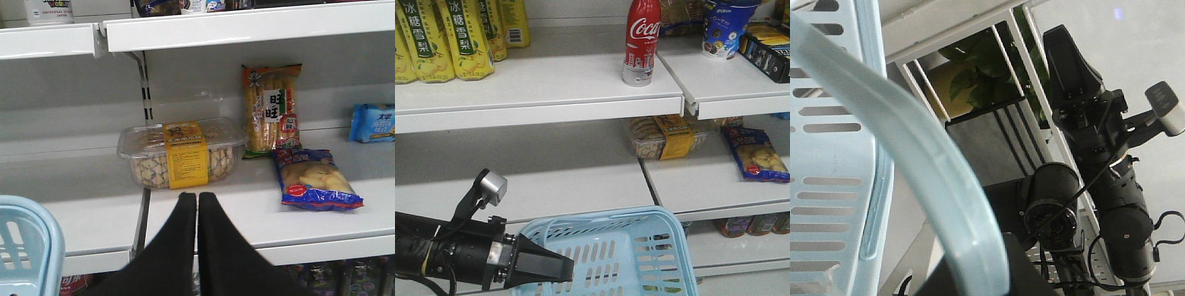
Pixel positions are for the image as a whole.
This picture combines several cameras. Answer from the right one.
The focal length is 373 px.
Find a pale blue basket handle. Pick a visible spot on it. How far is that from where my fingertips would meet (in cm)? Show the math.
Where the fingertips would meet: at (984, 259), depth ≈ 12.0 cm
Pale blue basket handle: at (931, 174), depth ≈ 7.7 cm
Forward = object depth − fingertip depth = 7.7 − 12.0 = -4.3 cm
Right of the fingertips ≈ -1.1 cm
Down from the fingertips ≈ -2.8 cm
Total distance = √(forward² + right² + down²) = √((-4.3)² + (-1.1)² + (-2.8)²) = 5.2 cm
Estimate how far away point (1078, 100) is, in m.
0.400
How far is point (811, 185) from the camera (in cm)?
31.2
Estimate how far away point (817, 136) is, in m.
0.308
